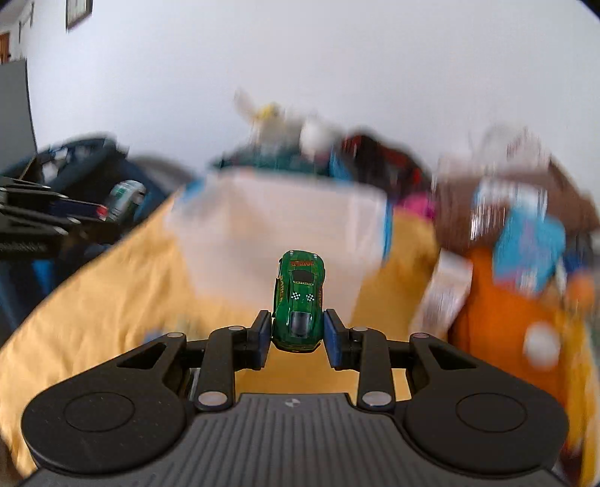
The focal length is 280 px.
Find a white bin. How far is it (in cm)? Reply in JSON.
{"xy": [284, 221], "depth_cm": 43.1}
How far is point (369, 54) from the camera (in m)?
0.485
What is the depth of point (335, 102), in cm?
58.5
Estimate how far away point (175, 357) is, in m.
0.072
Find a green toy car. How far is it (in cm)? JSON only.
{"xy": [300, 299], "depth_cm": 12.6}
